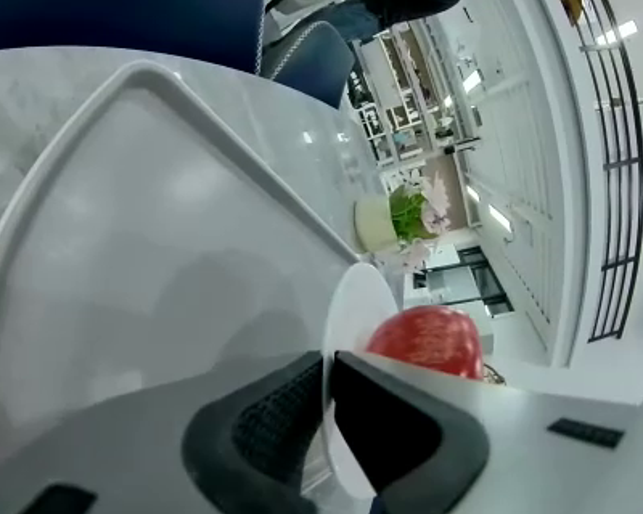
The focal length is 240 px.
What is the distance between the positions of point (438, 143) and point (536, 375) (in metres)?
3.585

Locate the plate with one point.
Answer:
[354,304]

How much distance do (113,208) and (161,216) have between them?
0.029 metres

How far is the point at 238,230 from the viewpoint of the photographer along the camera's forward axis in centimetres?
18.6

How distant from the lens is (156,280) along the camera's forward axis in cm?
12.2

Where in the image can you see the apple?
(428, 339)

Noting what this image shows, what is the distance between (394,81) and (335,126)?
2093mm

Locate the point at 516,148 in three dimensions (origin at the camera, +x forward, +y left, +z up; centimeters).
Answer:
(289.8, -300.8, 162.0)

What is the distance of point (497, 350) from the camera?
342.2 centimetres

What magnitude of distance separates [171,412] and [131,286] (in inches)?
2.87

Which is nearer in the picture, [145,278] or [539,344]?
[145,278]

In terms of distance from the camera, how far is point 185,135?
14.6 centimetres

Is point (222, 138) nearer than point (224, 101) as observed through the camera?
Yes

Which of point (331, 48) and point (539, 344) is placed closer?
point (331, 48)

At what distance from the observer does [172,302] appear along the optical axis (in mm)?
129

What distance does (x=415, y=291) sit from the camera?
519.7 centimetres

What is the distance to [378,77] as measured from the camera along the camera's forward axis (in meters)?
1.964

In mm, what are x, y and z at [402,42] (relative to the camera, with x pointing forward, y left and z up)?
(1822, -807, 2123)

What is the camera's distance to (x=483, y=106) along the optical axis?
3.387m
